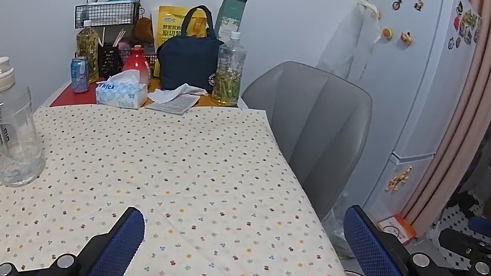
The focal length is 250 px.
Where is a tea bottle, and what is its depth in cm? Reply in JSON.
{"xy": [229, 73], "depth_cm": 74.9}
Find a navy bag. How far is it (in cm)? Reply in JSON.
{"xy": [190, 63], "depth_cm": 77.9}
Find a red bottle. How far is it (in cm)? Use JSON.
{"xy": [135, 61], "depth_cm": 73.2}
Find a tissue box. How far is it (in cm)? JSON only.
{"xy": [122, 94], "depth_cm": 63.0}
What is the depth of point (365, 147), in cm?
123.7
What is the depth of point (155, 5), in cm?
93.7
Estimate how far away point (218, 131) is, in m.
0.637
